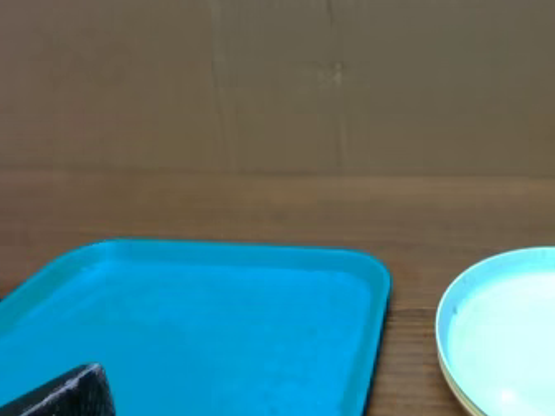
Is the point at <303, 177> more than 38cm from where the picture was taken?

Yes.

Where along the depth axis is the point at <402, 162>, counting from the camera?

62.6cm.

At what distance from the camera does the table near <412, 253> appear?

47.0cm.

